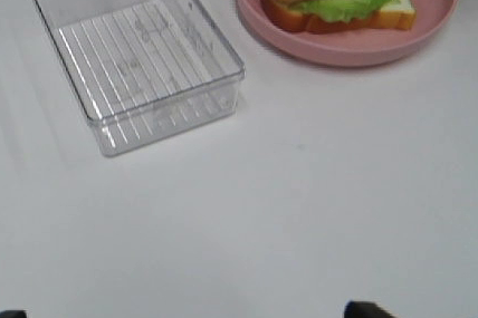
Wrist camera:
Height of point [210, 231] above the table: 0 millimeters
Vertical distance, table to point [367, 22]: 17 millimeters
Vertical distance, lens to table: 356 millimeters
